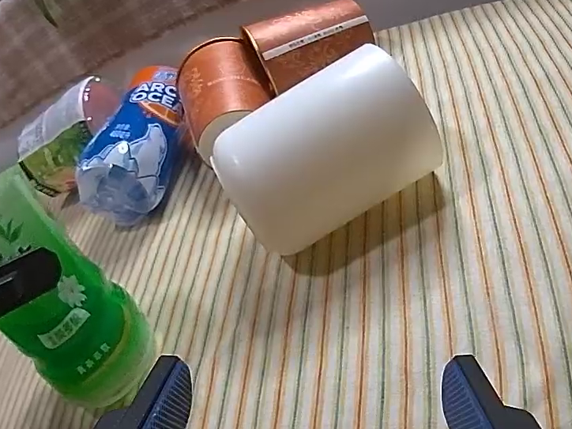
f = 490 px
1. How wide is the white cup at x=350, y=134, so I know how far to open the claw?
About 0.066 meters.
